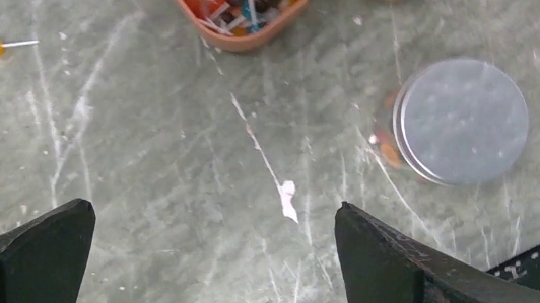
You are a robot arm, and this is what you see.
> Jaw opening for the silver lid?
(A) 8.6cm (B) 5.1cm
A
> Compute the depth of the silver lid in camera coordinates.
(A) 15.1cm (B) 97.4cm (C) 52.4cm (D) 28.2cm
D
